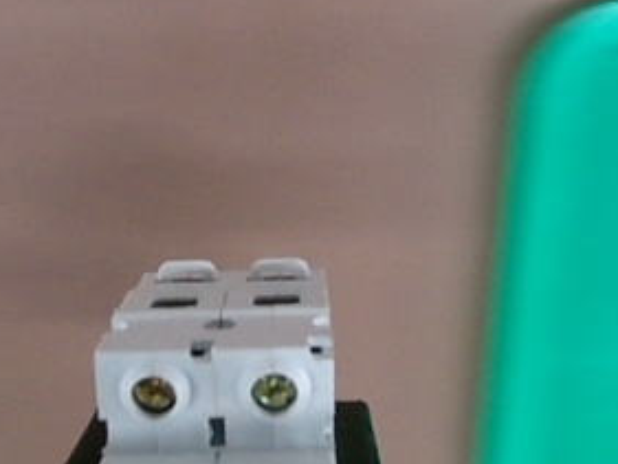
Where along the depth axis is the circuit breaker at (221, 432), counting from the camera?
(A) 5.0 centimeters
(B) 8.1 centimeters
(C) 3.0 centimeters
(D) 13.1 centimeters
(D) 13.1 centimeters
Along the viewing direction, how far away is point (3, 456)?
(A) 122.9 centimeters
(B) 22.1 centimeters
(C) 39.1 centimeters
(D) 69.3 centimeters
(C) 39.1 centimeters
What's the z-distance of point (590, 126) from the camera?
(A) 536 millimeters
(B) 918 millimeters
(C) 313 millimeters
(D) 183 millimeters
(C) 313 millimeters
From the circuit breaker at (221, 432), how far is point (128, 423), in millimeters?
14 millimeters
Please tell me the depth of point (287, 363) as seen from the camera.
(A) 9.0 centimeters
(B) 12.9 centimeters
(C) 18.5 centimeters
(B) 12.9 centimeters
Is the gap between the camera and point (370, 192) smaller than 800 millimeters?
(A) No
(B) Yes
(B) Yes
